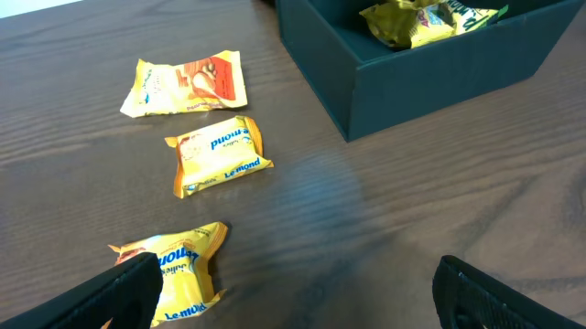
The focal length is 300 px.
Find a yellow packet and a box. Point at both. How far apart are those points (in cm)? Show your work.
Yellow packet: at (218, 150), depth ~ 23.9 cm
Box: at (379, 86), depth ~ 21.9 cm
Difference across the image ~ 13.2 cm
Depth difference = 23.9 - 21.9 = 2.0 cm
Straight-line distance = sqrt(difference across the image**2 + depth difference**2) = sqrt(13.2**2 + 2.0**2) = 13.4 cm
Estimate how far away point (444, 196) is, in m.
0.224
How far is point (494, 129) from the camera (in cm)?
25.8
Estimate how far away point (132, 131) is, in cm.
29.2
